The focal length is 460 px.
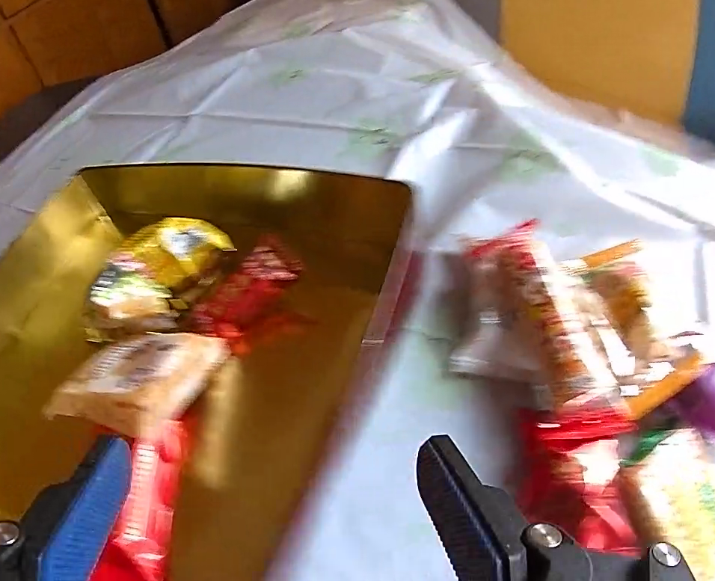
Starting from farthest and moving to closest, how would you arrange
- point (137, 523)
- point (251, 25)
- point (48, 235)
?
1. point (251, 25)
2. point (48, 235)
3. point (137, 523)

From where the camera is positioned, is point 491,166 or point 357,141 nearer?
point 491,166

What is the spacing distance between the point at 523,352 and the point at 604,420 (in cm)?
5.1

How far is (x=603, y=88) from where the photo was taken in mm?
715

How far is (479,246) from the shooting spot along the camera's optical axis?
0.780ft

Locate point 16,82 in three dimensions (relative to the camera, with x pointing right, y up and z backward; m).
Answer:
(-0.699, 0.468, -0.707)

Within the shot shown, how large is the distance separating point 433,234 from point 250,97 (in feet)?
0.870

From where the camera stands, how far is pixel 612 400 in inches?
6.86

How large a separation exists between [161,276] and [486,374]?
177mm

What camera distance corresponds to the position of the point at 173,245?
23.9cm

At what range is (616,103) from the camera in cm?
71.7

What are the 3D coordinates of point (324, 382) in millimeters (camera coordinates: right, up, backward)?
(-16, -45, -220)

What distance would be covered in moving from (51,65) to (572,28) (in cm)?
107.5

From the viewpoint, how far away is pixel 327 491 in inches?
7.24

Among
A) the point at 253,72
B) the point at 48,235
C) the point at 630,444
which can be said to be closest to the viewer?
the point at 630,444

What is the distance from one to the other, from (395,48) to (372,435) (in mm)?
423

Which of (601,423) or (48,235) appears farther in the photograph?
(48,235)

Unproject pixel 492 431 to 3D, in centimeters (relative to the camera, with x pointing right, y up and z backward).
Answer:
(6.3, -6.2, -19.6)

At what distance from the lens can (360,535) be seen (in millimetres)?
171

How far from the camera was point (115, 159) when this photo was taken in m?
0.400

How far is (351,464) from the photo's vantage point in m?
0.191

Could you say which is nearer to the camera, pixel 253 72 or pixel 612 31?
pixel 253 72

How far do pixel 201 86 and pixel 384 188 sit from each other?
335 millimetres
